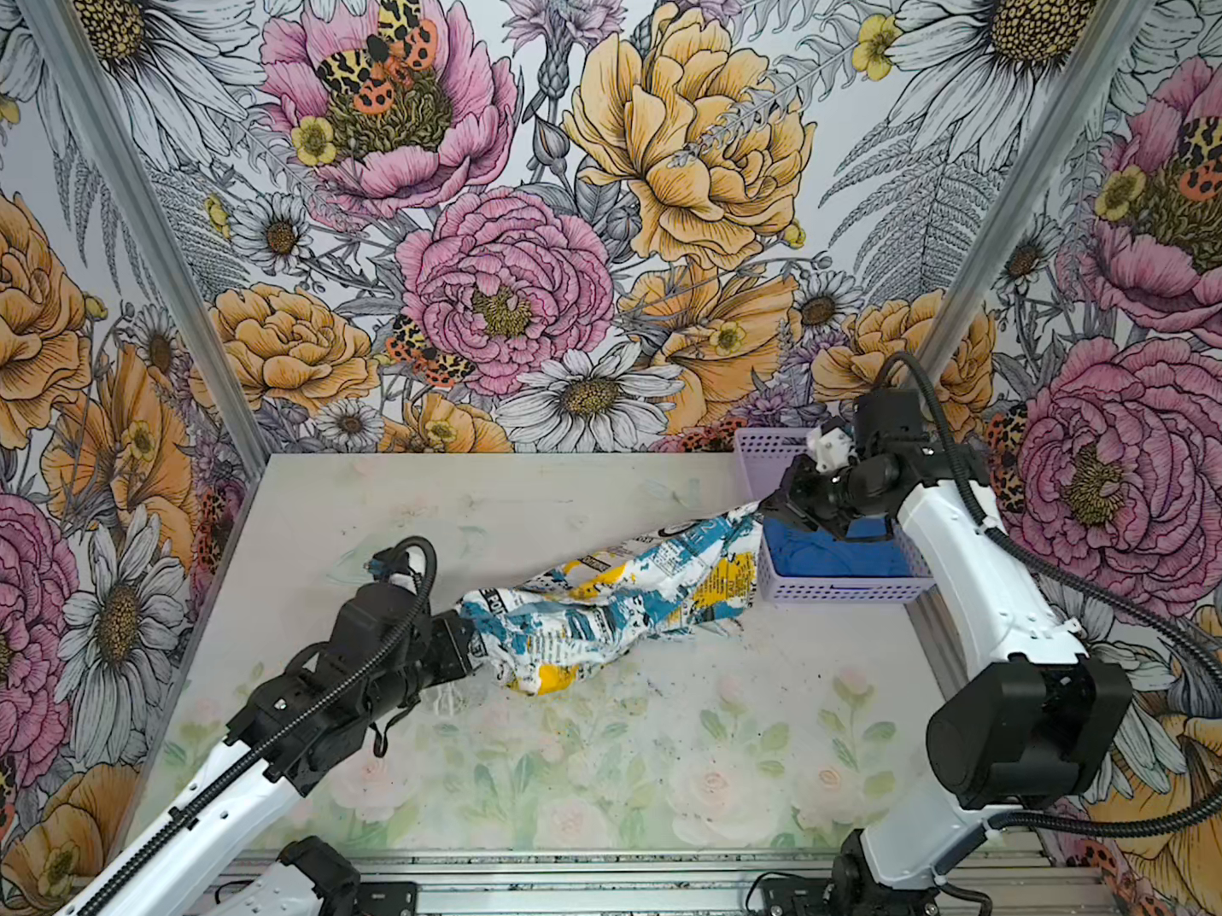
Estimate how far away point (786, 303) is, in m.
1.033
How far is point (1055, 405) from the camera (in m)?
0.851
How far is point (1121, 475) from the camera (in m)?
0.758
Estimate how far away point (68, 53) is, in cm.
74.4
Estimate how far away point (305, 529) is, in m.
1.133
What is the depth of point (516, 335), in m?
1.073
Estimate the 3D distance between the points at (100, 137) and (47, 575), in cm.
54.3
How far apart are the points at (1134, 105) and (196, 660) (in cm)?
139.3
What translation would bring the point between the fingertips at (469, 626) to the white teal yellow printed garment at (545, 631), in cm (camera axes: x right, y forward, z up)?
8.7, 2.7, -1.1
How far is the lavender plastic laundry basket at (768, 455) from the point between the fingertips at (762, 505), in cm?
39.5
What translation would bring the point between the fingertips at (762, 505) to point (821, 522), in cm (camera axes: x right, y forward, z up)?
3.8, -9.5, -2.2
